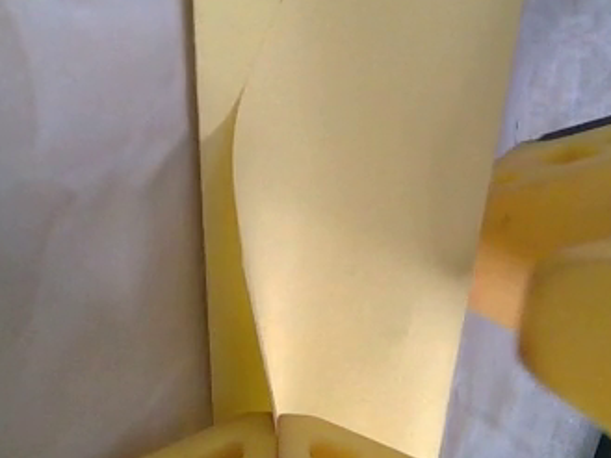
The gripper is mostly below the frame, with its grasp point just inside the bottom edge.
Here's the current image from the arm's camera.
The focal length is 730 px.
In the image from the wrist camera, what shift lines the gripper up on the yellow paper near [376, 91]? Adjust 1.4cm to the right and 3.9cm up.
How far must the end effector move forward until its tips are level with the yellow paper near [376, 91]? Approximately 2.9cm.
